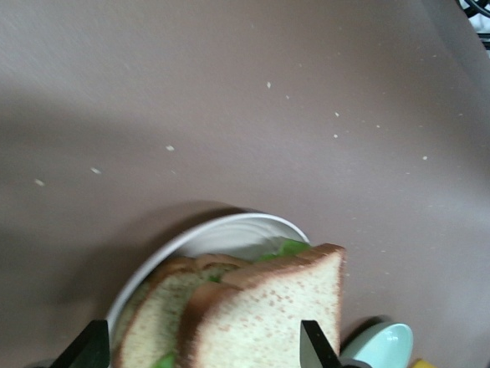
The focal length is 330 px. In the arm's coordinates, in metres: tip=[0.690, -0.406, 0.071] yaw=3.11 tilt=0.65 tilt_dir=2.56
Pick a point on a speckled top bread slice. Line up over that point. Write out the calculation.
Speckled top bread slice: pixel (269, 335)
Spot straight below the gripper: (154, 265)
Offset right in the picture ≈ 0.050 m
Offset up in the picture ≈ -0.040 m
Picture right, in the arm's axes = (cos(yaw), sin(yaw)) = (cos(3.11), sin(3.11)) = (-1.000, 0.032)
Picture up, in the arm's axes = (-sin(yaw), cos(yaw)) = (-0.032, -1.000)
Move = offset right · picture right + offset up · picture up = 0.050 · (-1.000, 0.032) + (-0.040) · (-0.032, -1.000) = (-0.049, 0.042) m
New position = tip + move = (0.690, -0.406) + (-0.049, 0.042) = (0.641, -0.364) m
Length of the move = √((-0.049)² + 0.042²) = 0.065 m
Lined up before the move (within 0.02 m)? 0.065 ≥ 0.02, so no
